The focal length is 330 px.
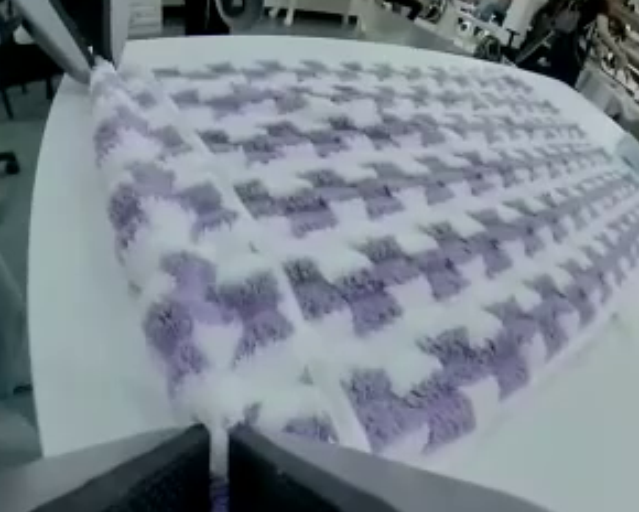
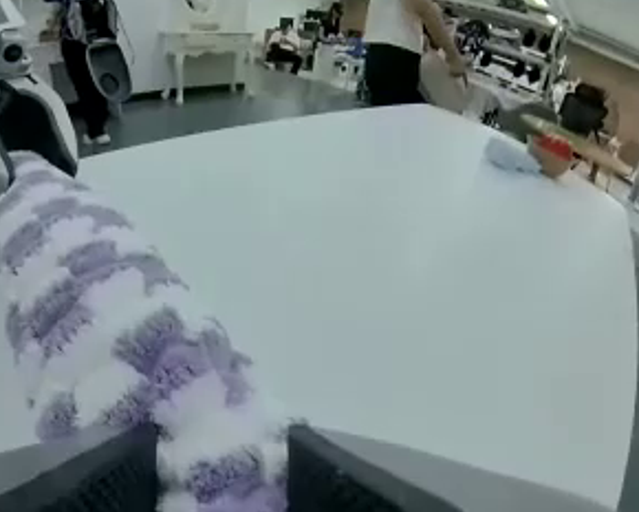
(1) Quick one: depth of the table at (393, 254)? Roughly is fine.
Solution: ~331mm
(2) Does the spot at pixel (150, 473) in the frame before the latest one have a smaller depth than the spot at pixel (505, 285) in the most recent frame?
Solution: yep
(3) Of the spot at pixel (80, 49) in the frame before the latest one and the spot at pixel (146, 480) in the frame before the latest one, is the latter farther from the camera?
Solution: nope
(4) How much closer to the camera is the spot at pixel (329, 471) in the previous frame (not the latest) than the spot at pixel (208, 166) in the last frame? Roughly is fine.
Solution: 318mm
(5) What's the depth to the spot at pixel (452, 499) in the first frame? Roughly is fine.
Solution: ~69mm
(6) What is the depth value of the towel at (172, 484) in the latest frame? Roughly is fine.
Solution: ~91mm
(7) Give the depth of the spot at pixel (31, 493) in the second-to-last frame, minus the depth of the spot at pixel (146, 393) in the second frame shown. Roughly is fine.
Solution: -55mm
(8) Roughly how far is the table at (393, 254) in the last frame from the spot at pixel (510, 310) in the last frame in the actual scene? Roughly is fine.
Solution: ~121mm
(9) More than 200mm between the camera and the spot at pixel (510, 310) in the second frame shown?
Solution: yep
